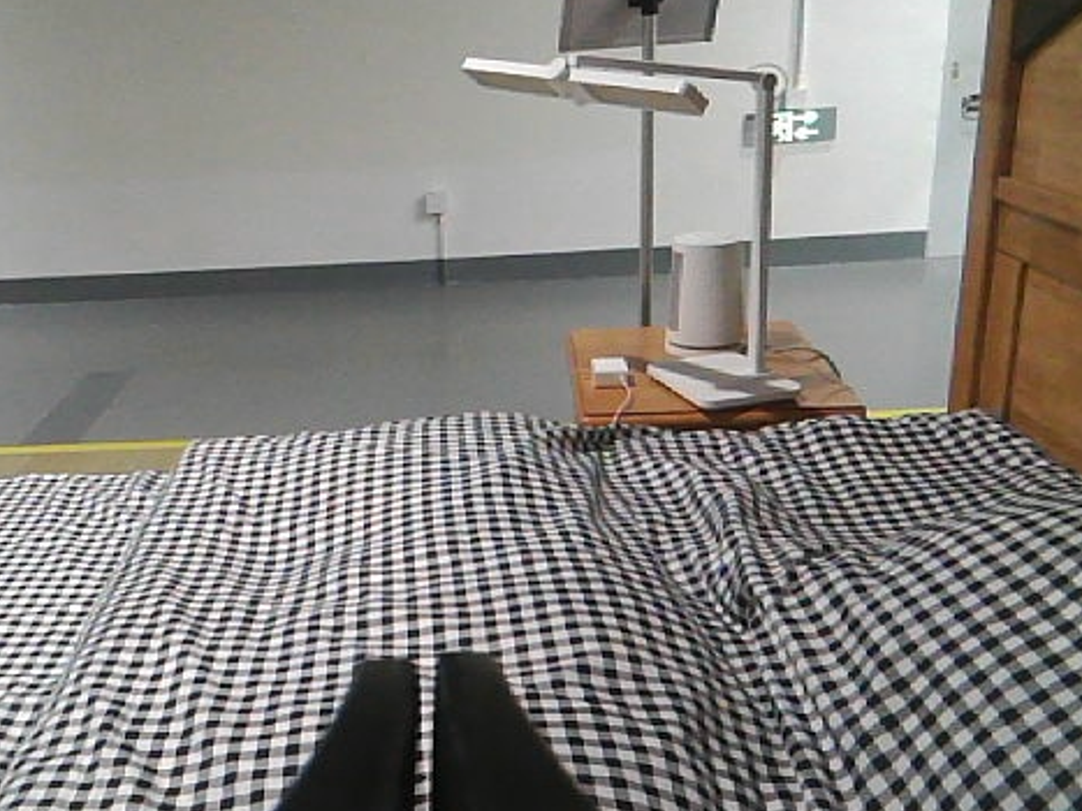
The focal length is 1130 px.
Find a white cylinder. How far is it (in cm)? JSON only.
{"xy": [707, 300], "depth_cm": 183.5}
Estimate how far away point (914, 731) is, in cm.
75.7
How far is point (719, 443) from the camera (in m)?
1.413
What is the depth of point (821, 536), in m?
1.139
